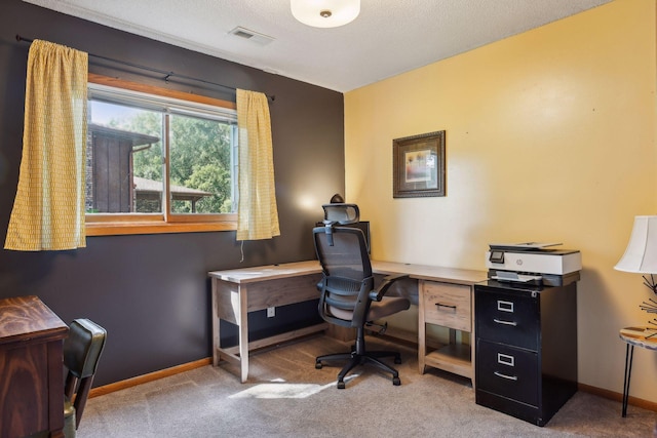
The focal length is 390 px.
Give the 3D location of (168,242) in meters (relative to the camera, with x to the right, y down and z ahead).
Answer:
(-1.17, 0.17, 2.88)

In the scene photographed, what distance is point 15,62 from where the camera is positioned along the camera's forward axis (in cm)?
229

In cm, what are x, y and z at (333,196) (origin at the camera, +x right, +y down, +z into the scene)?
(5, -22, 388)

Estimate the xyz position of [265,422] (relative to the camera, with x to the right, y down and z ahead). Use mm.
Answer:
(-354, 1139, 2205)

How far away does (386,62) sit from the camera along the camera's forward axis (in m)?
3.29

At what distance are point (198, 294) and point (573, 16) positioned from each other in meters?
3.25

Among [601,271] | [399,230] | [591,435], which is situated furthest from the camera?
[399,230]

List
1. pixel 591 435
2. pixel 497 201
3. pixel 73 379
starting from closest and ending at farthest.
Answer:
pixel 73 379
pixel 591 435
pixel 497 201

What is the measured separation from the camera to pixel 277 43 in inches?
115

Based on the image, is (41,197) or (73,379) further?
(41,197)

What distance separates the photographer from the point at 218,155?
3.25 meters

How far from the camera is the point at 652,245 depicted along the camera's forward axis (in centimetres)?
198

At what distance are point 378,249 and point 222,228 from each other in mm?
1515

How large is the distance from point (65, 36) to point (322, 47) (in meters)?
1.70

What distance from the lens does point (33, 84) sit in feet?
7.47

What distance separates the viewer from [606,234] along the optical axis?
2.44 meters

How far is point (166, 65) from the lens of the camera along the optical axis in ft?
9.45

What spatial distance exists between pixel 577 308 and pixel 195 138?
2.98 metres

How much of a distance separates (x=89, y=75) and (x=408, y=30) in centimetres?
212

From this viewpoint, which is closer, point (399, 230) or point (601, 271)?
point (601, 271)

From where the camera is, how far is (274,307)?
3270 millimetres

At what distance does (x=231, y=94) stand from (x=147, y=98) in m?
0.68
